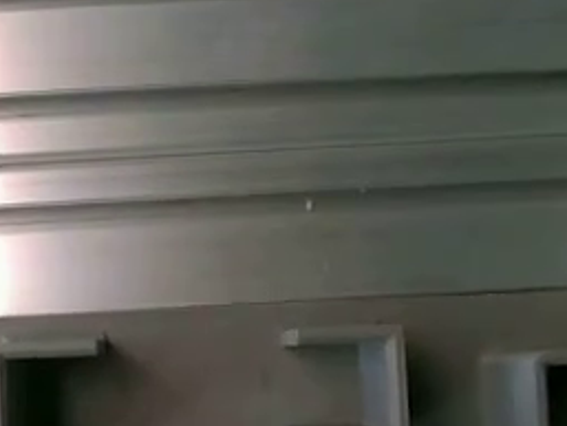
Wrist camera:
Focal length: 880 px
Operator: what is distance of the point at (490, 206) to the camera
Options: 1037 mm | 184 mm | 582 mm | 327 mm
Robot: 327 mm
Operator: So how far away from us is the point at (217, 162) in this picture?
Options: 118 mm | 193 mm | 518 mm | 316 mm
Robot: 316 mm
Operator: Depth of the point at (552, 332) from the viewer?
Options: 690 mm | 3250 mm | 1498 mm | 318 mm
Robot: 318 mm
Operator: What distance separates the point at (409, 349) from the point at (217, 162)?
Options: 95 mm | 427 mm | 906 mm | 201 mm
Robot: 95 mm
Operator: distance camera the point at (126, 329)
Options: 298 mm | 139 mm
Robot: 298 mm
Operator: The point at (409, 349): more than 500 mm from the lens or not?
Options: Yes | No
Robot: No
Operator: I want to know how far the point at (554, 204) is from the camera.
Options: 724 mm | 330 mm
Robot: 330 mm
